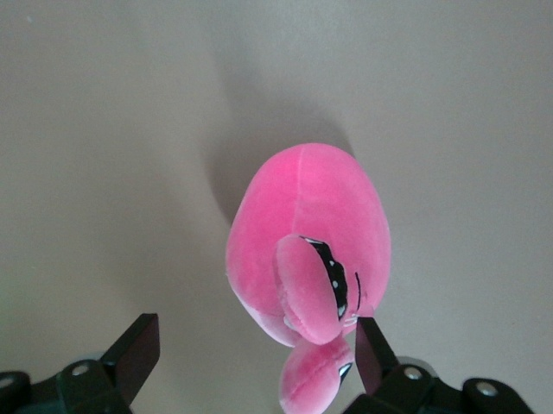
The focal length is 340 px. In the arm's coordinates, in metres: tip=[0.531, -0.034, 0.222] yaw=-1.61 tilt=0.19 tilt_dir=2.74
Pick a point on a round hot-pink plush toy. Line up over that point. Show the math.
Round hot-pink plush toy: pixel (308, 246)
Spot straight below the gripper: (271, 272)
Offset right in the picture ≈ 0.026 m
Offset up in the picture ≈ 0.033 m
Picture right, in the arm's axes = (cos(yaw), sin(yaw)) = (cos(-1.61), sin(-1.61)) = (-0.039, -0.999)
Picture up, in the arm's axes = (-sin(yaw), cos(yaw)) = (0.999, -0.039)
Move = offset right × picture right + offset up × picture up = 0.026 × (-0.039, -0.999) + 0.033 × (0.999, -0.039) = (0.032, -0.027) m
Target = tip + move = (0.531, -0.034) + (0.032, -0.027) = (0.563, -0.061) m
Length of the move = √(0.032² + (-0.027)²) = 0.042 m
Lined up before the move (within 0.02 m)? 0.042 ≥ 0.02, so no
